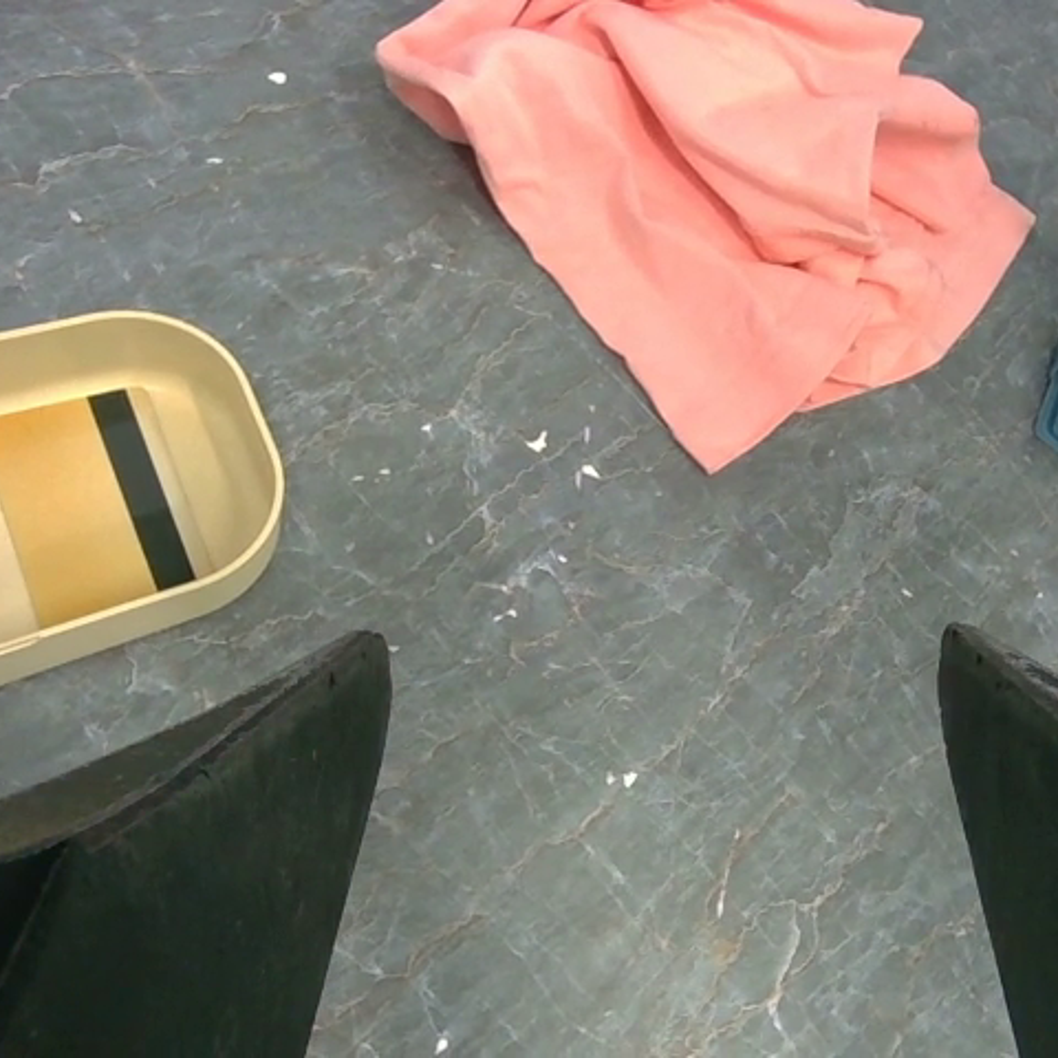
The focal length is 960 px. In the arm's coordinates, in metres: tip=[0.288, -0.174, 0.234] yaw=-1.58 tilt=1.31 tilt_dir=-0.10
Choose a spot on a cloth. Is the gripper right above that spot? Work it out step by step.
Cloth: at (750, 199)
Spot straight below the gripper: (456, 820)
Offset right in the picture ≈ 0.104 m
Offset up in the picture ≈ 0.271 m
Picture right, in the arm's axes = (cos(yaw), sin(yaw)) = (cos(-1.58), sin(-1.58)) = (-0.009, -1.000)
Picture up, in the arm's axes = (-sin(yaw), cos(yaw)) = (1.000, -0.009)
Move = offset right * picture right + offset up * picture up = 0.104 * (-0.009, -1.000) + 0.271 * (1.000, -0.009) = (0.270, -0.106) m
Target = tip + move = (0.288, -0.174) + (0.270, -0.106) = (0.558, -0.280) m
Length of the move = sqrt(0.270^2 + (-0.106)^2) = 0.290 m
Lined up (within 0.02 m)? 0.290 >= 0.02, so no
